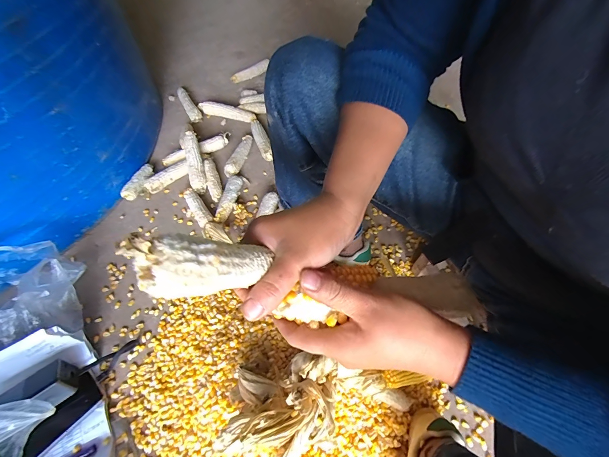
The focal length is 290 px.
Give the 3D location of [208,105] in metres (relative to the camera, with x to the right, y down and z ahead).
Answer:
(-0.302, -0.392, 0.913)

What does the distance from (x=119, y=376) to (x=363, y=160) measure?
611 mm

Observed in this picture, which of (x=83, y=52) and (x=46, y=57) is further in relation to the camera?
(x=83, y=52)

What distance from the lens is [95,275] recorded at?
65.0cm

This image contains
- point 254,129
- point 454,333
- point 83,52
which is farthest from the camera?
point 254,129

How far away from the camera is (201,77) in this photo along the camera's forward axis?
1.041m

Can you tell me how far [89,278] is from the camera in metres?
0.646

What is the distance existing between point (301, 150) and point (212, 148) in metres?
0.560

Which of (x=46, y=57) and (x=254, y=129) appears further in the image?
(x=254, y=129)

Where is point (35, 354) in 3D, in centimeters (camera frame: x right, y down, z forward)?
(-47.4, 22.2, 52.1)

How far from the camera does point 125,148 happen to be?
0.739 m

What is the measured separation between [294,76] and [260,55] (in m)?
1.019

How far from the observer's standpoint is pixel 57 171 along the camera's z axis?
0.584 meters

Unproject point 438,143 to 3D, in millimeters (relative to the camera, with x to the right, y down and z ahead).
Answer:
(176, -111, 375)

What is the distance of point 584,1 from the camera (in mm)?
141

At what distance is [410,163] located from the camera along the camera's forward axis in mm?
371

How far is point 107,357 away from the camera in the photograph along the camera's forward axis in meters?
0.557

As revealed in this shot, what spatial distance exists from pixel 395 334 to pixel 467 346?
0.153 ft

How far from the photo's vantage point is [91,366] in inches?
21.48

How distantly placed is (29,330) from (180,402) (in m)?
0.289

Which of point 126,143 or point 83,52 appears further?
point 126,143

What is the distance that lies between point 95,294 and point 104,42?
0.549 metres

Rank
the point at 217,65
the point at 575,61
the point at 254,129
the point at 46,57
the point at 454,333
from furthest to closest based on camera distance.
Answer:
the point at 217,65 > the point at 254,129 > the point at 46,57 > the point at 454,333 > the point at 575,61
